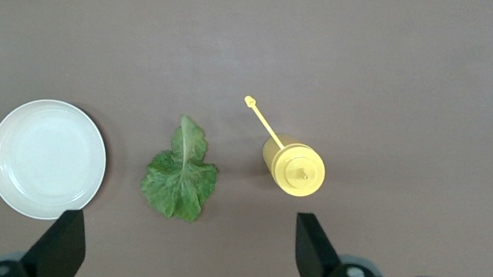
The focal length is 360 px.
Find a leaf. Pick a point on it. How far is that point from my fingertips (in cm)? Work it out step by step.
Where the fingertips would meet: pixel (193, 221), depth: about 16.4 cm
Leaf: pixel (179, 182), depth: about 58.4 cm
Forward = object depth - fingertip depth = 58.4 - 16.4 = 42.0 cm
Right of the fingertips: about -5.1 cm
Down from the fingertips: about 8.9 cm
Distance = sqrt(forward^2 + right^2 + down^2) = sqrt(42.0^2 + (-5.1)^2 + 8.9^2) = 43.2 cm
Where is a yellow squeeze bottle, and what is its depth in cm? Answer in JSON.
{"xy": [296, 167], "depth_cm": 42.9}
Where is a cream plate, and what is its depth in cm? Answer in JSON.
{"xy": [46, 149], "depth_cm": 61.0}
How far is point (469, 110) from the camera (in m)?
0.59
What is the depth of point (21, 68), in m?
0.62
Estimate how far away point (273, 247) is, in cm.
59.7
